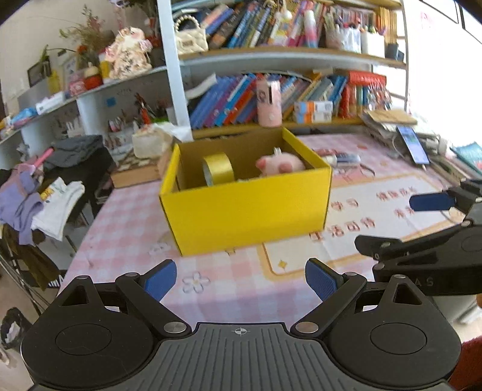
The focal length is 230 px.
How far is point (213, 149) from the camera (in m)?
0.47
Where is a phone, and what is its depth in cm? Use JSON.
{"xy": [419, 156], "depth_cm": 52.3}
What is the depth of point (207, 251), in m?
0.34
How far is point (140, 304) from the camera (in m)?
0.07
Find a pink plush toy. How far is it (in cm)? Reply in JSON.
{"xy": [282, 162], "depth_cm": 35.7}
